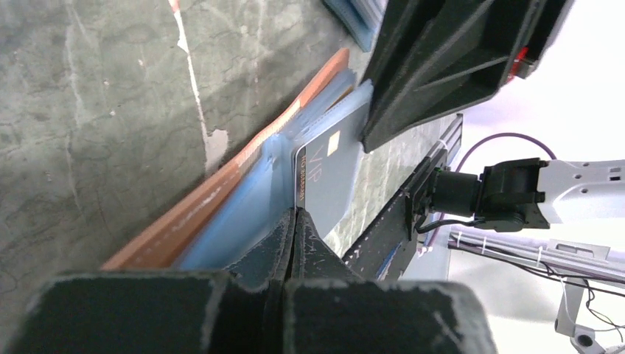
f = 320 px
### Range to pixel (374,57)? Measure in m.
0.152 m

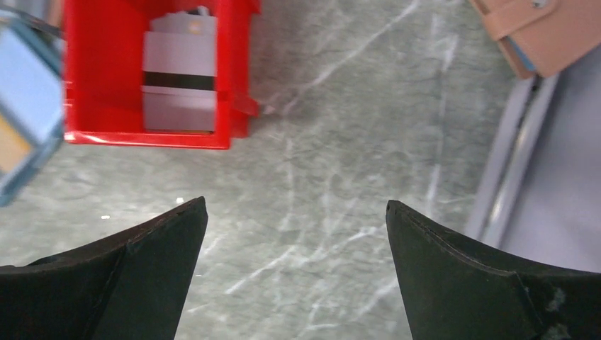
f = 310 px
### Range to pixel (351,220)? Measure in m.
0.277 m

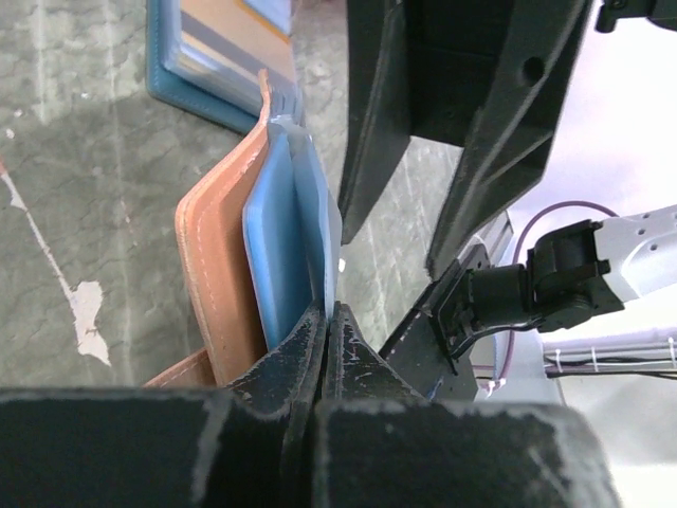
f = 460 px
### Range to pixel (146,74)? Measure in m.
0.219 m

